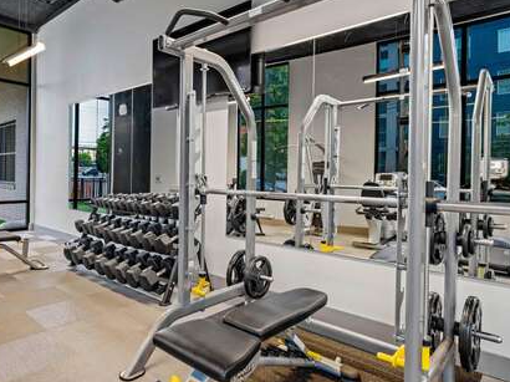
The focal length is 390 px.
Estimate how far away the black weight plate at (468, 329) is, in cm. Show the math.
Opposite edges: (471, 296), (467, 372)
Physical span ≈ 33.7 cm
Span in the image = √((471 − 467)² + (372 − 296)²) = 76 px
Distance = focal length × physical span ÷ span in the image = 390 × 33.7 ÷ 76 = 172.9 cm
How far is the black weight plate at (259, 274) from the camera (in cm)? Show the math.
Opposite edges: (257, 255), (257, 299)
Physical span ≈ 26.5 cm
Span in the image = 299 − 255 = 44 px
Distance = focal length × physical span ÷ span in the image = 390 × 26.5 ÷ 44 = 234.9 cm
